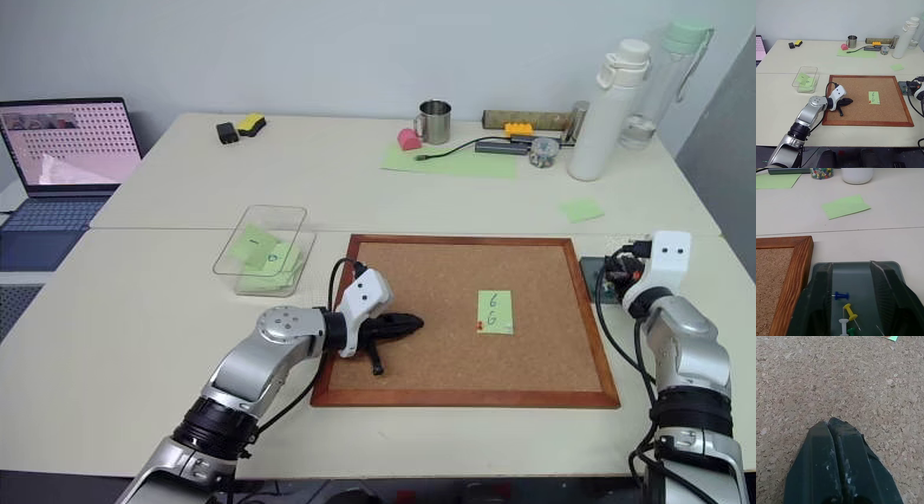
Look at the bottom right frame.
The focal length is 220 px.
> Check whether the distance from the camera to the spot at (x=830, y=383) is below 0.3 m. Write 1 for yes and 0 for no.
1
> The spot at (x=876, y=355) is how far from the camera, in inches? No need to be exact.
Around 6 in
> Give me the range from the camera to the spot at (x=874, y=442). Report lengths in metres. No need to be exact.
Around 0.11 m
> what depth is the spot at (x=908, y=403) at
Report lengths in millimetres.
Around 124 mm
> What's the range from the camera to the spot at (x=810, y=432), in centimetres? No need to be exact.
Around 9 cm
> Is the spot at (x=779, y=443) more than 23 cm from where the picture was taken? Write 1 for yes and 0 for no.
0
